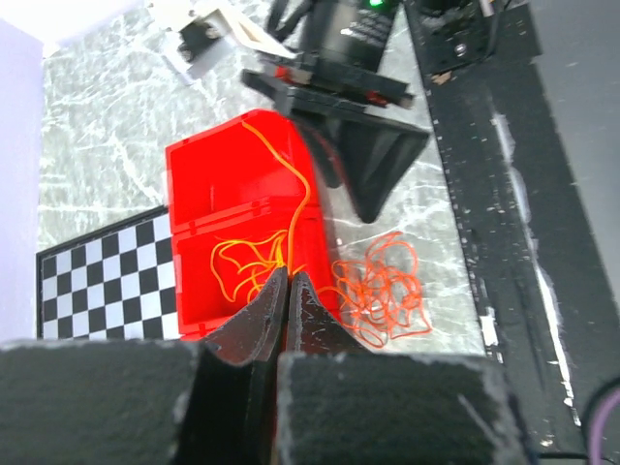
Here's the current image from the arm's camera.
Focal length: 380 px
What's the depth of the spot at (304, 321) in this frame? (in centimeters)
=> 9.3
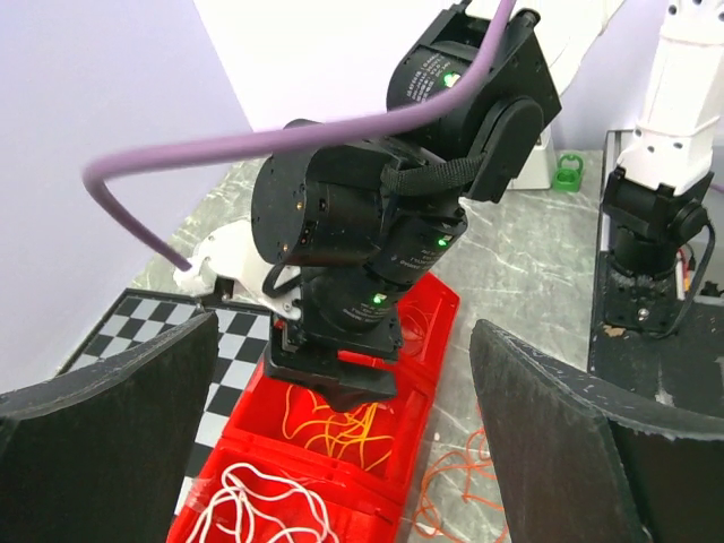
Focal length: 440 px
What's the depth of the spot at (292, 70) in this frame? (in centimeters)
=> 83.5
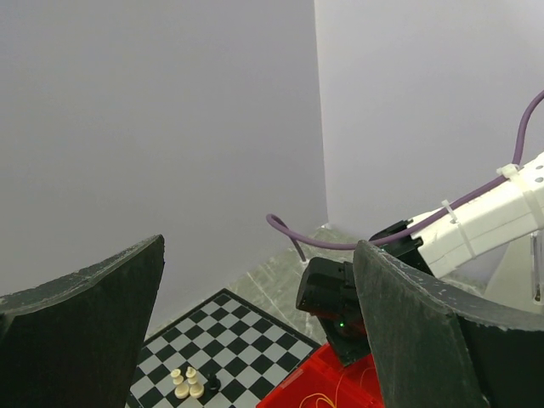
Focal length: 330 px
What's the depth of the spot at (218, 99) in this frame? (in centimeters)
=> 76.3
